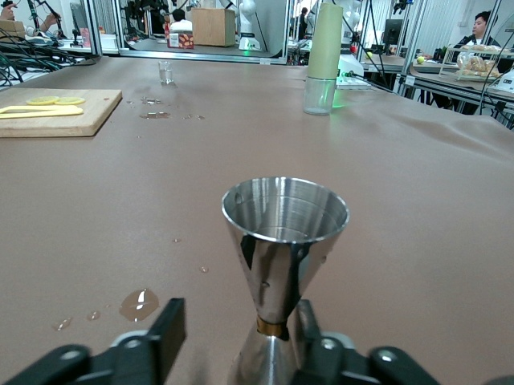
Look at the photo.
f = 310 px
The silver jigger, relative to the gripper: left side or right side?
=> Right.
